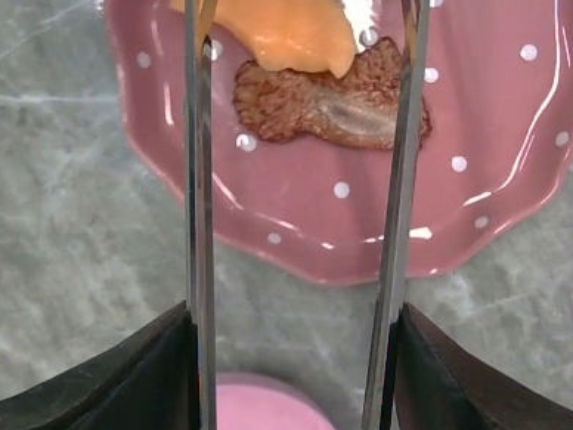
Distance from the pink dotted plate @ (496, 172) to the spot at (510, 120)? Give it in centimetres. 2.2 cm
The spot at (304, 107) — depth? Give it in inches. 9.2 in
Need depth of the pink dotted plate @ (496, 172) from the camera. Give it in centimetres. 23.8 cm
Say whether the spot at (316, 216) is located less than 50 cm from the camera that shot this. Yes
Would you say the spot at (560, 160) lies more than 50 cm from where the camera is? No
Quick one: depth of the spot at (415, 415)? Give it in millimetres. 106 mm
